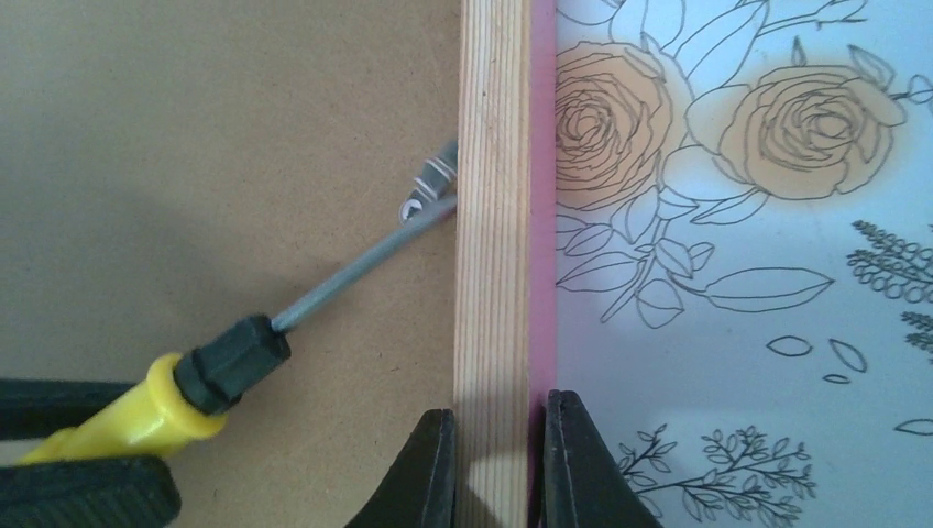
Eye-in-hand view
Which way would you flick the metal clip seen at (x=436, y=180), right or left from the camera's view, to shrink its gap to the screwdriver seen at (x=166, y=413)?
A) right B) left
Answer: B)
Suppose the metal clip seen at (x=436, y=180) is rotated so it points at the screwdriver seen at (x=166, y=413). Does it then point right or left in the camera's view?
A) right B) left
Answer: B)
